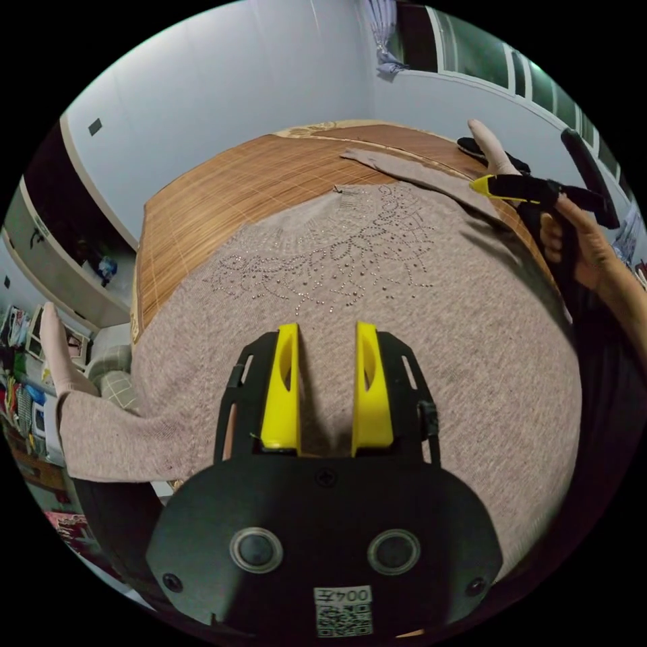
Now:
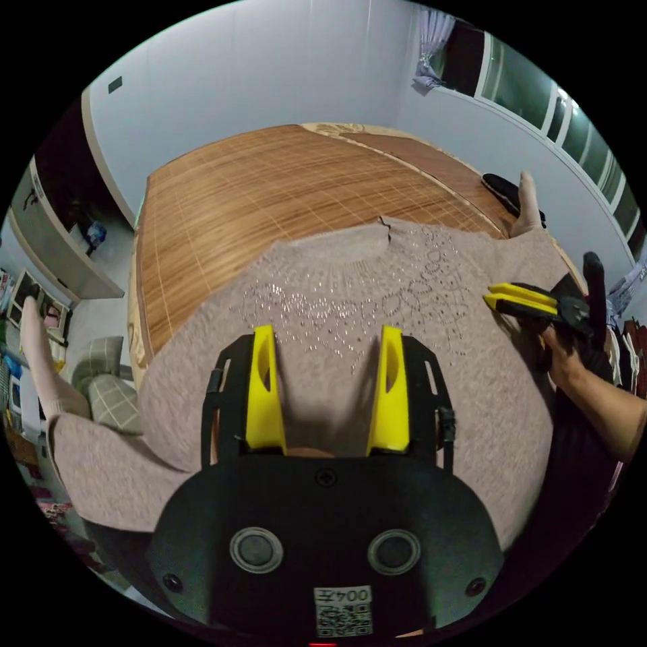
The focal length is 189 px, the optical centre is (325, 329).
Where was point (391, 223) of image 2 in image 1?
[344, 189]
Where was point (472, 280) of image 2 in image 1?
[438, 219]
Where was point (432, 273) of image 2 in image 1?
[386, 219]
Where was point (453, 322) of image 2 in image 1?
[415, 258]
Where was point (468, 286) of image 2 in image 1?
[432, 225]
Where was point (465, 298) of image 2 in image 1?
[429, 235]
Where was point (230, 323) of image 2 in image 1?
[201, 290]
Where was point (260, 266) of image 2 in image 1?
[229, 245]
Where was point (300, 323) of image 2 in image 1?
[252, 277]
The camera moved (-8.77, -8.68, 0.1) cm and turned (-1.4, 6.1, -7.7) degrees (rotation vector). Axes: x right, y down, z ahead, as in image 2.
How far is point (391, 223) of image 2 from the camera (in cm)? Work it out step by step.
In image 1: (344, 189)
Lens distortion: too large to triangulate
Depth by eye: about 33.9 cm
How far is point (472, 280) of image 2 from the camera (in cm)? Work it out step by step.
In image 1: (438, 219)
Lens distortion: too large to triangulate
Depth by eye: about 30.7 cm
